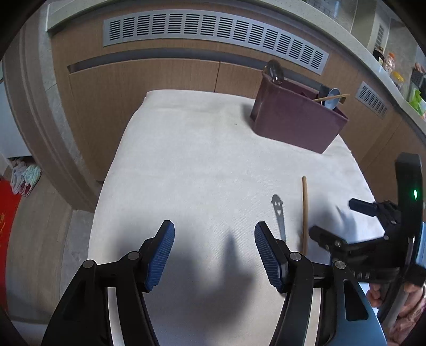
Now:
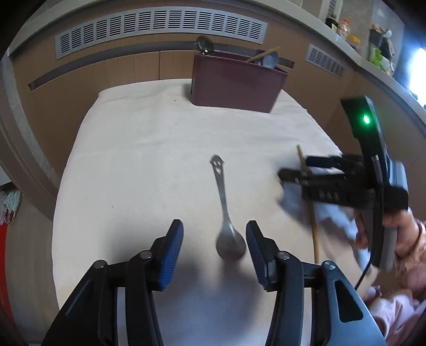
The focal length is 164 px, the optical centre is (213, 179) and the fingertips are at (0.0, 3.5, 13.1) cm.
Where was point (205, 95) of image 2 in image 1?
[269, 126]
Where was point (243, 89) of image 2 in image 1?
[306, 128]
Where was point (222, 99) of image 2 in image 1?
[284, 134]
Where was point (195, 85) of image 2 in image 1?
[260, 113]
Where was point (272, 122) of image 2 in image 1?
[324, 165]
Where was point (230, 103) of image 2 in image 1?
[290, 138]
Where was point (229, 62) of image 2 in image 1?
[302, 98]
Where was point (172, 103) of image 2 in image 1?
[233, 127]
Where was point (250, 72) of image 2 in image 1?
[317, 113]
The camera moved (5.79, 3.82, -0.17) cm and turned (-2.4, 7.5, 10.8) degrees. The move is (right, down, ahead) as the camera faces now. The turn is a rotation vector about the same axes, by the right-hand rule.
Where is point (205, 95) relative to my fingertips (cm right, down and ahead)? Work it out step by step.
Match in image 1: (269, 126)
Lens distortion: too large to triangulate
Estimated depth ≈ 27.7 cm
Right of the camera ≈ -1.5 cm
Down from the camera ≈ -15.8 cm
Offset = (right, down, depth) - fingertips = (-1.5, -15.8, 27.7) - (0.0, 3.5, 13.1) = (-1.5, -19.3, 14.6) cm
Would closing now pinch that exact spot? no
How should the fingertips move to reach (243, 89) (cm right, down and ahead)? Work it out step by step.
Match in image 1: (306, 128)
Lens distortion: too large to triangulate
Estimated depth ≈ 27.5 cm
Right of the camera ≈ 5.7 cm
Down from the camera ≈ -17.2 cm
Offset = (right, down, depth) - fingertips = (5.7, -17.2, 27.5) - (0.0, 3.5, 13.1) = (5.7, -20.7, 14.4) cm
Would closing now pinch that exact spot? no
